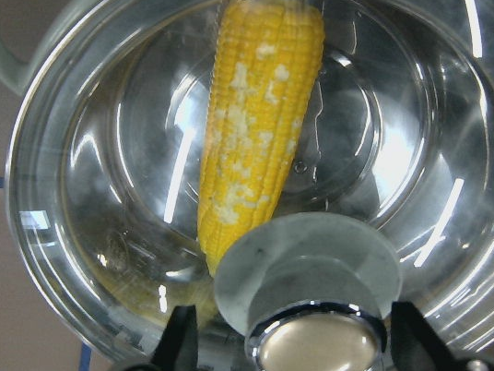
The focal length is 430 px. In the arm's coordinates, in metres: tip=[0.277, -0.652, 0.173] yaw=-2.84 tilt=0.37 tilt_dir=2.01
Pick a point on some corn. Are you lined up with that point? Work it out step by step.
Corn: pixel (270, 36)
Where the gripper would land: (293, 323)
Offset right in the picture: about -0.002 m
Offset up in the picture: about 0.092 m
Picture right, in the arm's axes = (cos(yaw), sin(yaw)) = (cos(-2.84), sin(-2.84)) = (-0.955, -0.297)
Picture up, in the arm's axes = (-sin(yaw), cos(yaw)) = (0.297, -0.955)
Move = offset right * picture right + offset up * picture up = -0.002 * (-0.955, -0.297) + 0.092 * (0.297, -0.955) = (0.029, -0.087) m
Target = tip + move = (0.277, -0.652) + (0.029, -0.087) = (0.306, -0.739) m
Distance to move = sqrt(0.029^2 + (-0.087)^2) = 0.092 m
Lined up (within 0.02 m)? 0.092 >= 0.02, so no
